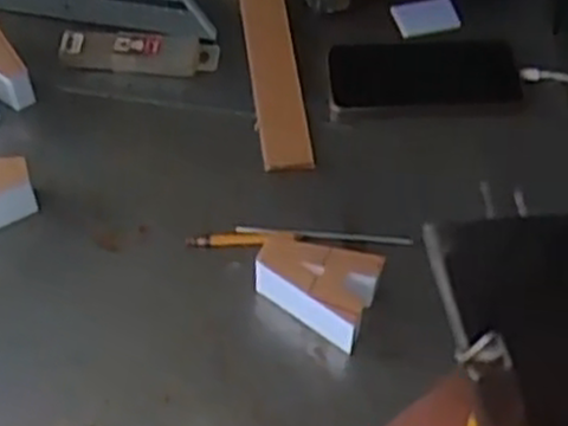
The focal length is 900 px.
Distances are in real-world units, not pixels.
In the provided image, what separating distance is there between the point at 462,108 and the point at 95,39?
0.335 m

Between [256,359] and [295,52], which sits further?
[295,52]

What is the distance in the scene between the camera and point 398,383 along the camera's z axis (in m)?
0.641

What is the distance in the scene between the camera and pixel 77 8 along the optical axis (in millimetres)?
864

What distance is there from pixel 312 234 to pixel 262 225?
0.041 m

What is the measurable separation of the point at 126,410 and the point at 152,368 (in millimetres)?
37

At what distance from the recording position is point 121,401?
620 mm

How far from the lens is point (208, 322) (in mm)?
669

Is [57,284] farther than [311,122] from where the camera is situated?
No

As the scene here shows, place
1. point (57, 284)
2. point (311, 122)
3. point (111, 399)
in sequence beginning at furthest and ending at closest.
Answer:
1. point (311, 122)
2. point (57, 284)
3. point (111, 399)

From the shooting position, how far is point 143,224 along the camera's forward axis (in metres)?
0.713

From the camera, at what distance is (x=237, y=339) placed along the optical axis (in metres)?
0.659

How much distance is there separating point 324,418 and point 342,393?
2.4 centimetres

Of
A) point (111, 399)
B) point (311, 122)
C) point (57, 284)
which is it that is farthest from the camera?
point (311, 122)

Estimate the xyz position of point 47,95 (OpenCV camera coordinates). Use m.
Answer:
(-0.213, -0.106, 0.804)

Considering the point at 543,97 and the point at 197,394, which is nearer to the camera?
the point at 197,394

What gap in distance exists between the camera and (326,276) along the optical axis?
0.638 meters

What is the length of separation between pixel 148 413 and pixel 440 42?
442mm

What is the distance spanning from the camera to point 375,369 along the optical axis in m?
0.646

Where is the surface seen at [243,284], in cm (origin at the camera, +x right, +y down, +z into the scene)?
(-3.1, 5.4, 68.2)

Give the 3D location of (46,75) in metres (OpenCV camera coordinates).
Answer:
(-0.215, -0.125, 0.807)

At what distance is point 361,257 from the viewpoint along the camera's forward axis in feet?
2.104

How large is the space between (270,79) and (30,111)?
8.50 inches
